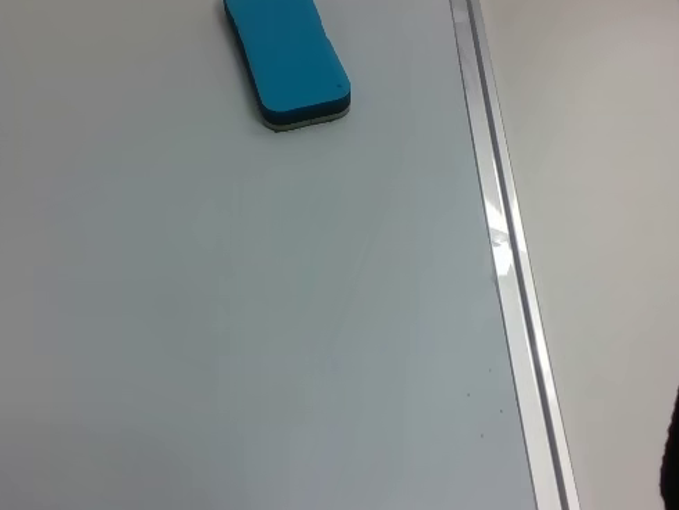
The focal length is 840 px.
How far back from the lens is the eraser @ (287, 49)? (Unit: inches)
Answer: 19.3
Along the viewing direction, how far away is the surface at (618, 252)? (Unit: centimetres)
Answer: 46.8
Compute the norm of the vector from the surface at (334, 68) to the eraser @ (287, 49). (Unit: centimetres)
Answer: 3.1
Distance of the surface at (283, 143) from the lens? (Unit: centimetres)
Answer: 49.6
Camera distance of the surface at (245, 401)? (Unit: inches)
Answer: 15.9
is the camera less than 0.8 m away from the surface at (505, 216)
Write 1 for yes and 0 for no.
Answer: 1
